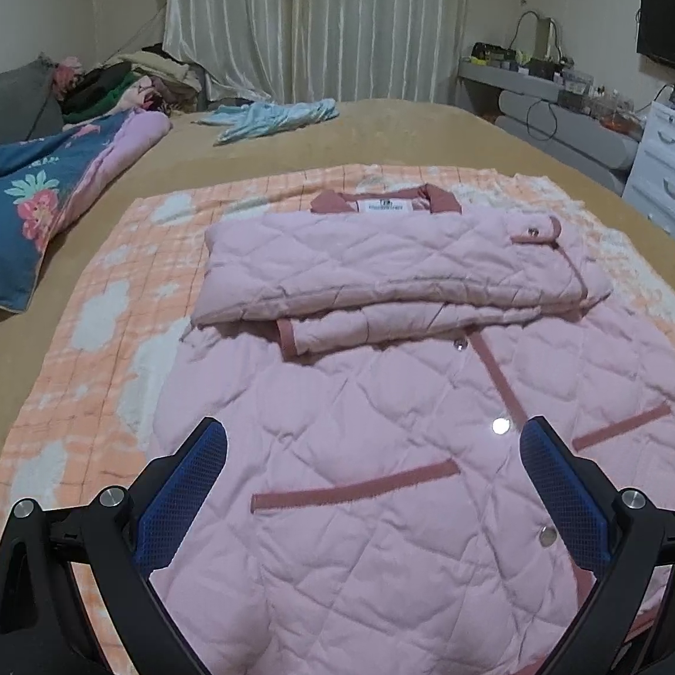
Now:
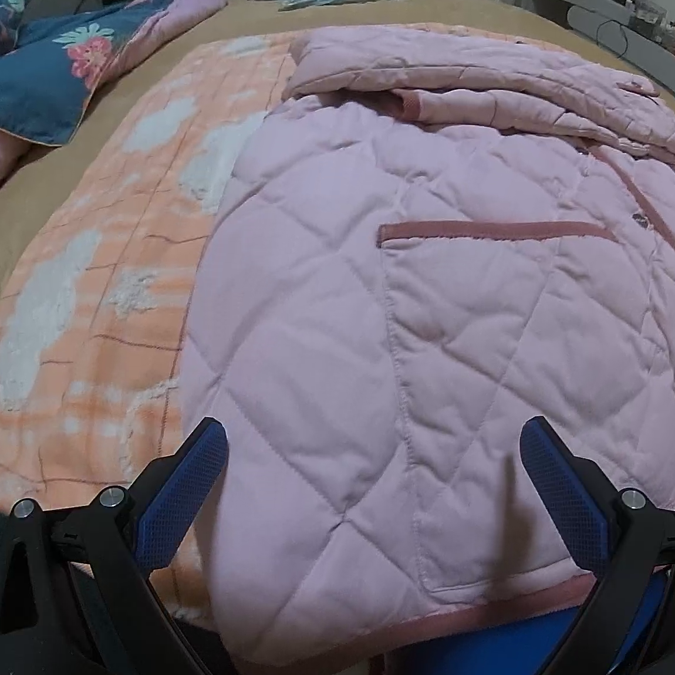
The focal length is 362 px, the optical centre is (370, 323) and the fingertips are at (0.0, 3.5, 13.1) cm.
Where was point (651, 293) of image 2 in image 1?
[485, 515]
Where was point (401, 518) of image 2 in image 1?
out of view
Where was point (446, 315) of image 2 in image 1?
[293, 569]
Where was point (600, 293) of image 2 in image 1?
[418, 538]
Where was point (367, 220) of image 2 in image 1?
[245, 489]
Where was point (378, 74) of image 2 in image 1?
[262, 308]
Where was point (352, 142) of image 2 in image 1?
[240, 393]
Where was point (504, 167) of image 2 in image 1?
[366, 406]
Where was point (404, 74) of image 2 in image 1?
[284, 305]
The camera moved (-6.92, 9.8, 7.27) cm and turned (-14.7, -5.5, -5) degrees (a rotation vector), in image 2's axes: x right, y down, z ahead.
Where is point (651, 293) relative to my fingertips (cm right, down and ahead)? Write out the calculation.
Same point in image 1: (485, 515)
Lens distortion: too large to triangulate
Depth: about 15.6 cm
Right of the camera: about 15.6 cm
Down from the camera: about -1.7 cm
From the fingertips = (right, down, depth) - fingertips = (15.6, -1.7, 15.6) - (0.0, 3.5, 13.1) = (15.6, -5.2, 2.5) cm
Between the fingers? no
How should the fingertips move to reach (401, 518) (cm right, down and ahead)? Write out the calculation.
Same point in image 1: out of view, so can't triangulate
Depth: about 11.6 cm
Right of the camera: about 1.1 cm
Down from the camera: about 7.0 cm
From the fingertips = (right, down, depth) - fingertips = (1.1, 7.0, 11.6) - (0.0, 3.5, 13.1) = (1.1, 3.5, -1.5) cm
Between the fingers? no
